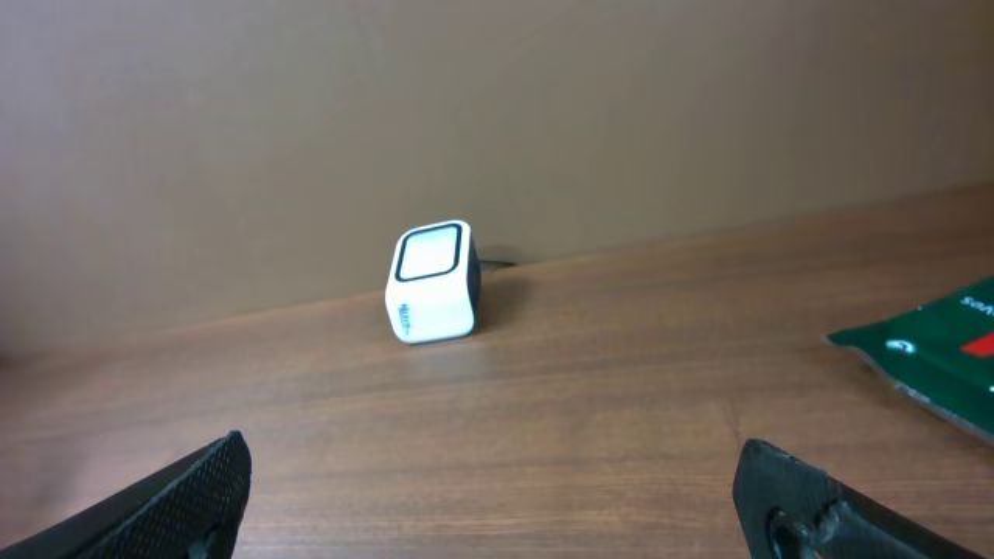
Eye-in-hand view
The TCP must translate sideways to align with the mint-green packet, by 28.2 cm to the right.
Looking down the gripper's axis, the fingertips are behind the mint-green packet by 20.8 cm.
